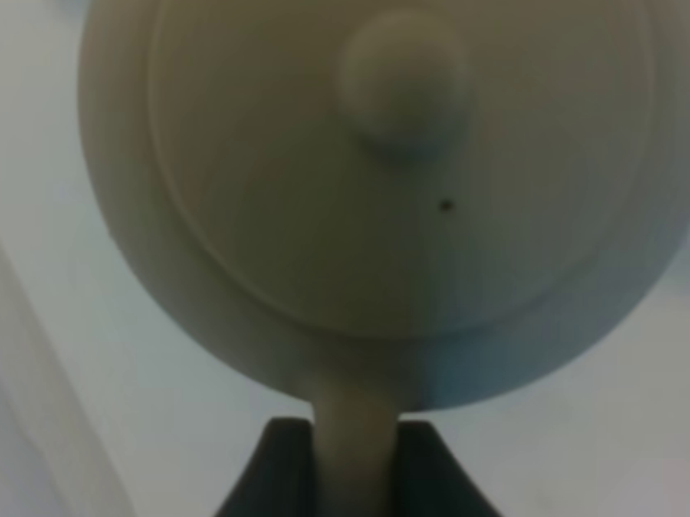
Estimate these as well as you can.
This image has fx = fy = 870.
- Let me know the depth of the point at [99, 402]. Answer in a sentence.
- The range from the camera to the point at [99, 402] is 34.2 cm.
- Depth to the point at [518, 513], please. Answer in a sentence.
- The distance from the camera to the point at [518, 513] is 28.8 cm.
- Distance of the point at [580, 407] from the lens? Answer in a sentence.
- The distance from the camera to the point at [580, 407] comes out to 26.0 cm.
